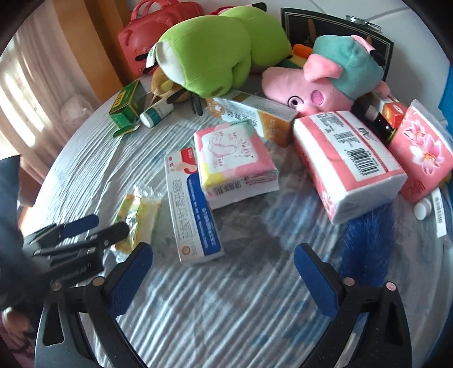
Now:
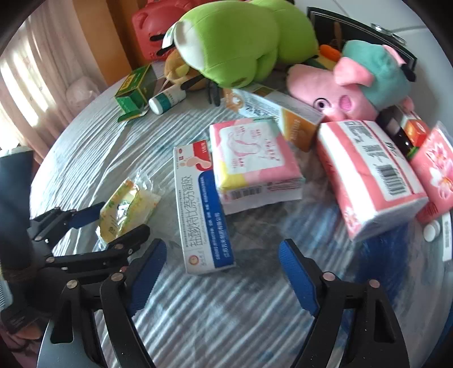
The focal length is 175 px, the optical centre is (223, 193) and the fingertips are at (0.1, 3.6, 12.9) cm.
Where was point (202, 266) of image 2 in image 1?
[193, 255]
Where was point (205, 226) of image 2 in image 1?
[194, 221]
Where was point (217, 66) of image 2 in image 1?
[196, 79]
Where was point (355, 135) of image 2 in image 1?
[326, 126]
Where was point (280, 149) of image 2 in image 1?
[254, 147]
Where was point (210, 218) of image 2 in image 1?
[198, 213]
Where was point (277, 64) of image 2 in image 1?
[252, 70]
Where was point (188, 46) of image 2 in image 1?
[169, 64]
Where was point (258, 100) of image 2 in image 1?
[236, 105]
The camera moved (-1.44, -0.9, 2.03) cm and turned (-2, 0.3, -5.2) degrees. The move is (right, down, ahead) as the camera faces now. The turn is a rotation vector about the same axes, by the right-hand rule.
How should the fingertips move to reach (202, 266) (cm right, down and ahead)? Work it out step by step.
In image 1: (193, 255)
Lens distortion: small
Corrected for the turn = (193, 255) rotated by (2, -0.3, 5.2) degrees = (187, 245)
Shift in y = 245 - 266 = -21 px
Pixels from centre = 245 - 193 = 52 px
Depth = (focal length · move down - pixels from centre · move ahead) / shift = (175 · (-0.9) - 52 · 2.03) / (-21) = (-157.5 - 105.56) / (-21) = -263.06 / (-21) = 12.5 cm
Right of the camera ≈ -1.6 cm
Down from the camera ≈ 5.6 cm
Offset = (right, down, depth) - fingertips = (-1.6, 5.6, 12.5) - (0.1, 3.6, 12.9) = (-1.7, 2.0, -0.4) cm
If I closed now, would that point be between the fingertips? no
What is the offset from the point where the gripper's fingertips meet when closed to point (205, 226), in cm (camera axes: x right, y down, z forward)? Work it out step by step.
In image 1: (194, 221)
Lens distortion: small
Corrected for the turn = (194, 221) rotated by (2, -0.3, 5.2) degrees = (191, 212)
Shift in x = 191 - 205 = -14 px
Pixels from centre = 191 - 223 = -32 px
Depth = (focal length · move right - pixels from centre · move ahead) / shift = (175 · (-1.44) - (-32) · 2.03) / (-14) = (-252 - (-64.96)) / (-14) = -187.04 / (-14) = 13.4 cm
Right of the camera = (x - centre x) · depth / focal length = (205 - 223) · 13.4 / 175 = -1.4 cm
Down from the camera = (y - centre y) · depth / focal length = (226 - 193) · 13.4 / 175 = 2.5 cm
Offset = (right, down, depth) - fingertips = (-1.4, 2.5, 13.4) - (0.1, 3.6, 12.9) = (-1.5, -1.1, 0.5) cm
If I closed now, would that point be between the fingertips? maybe
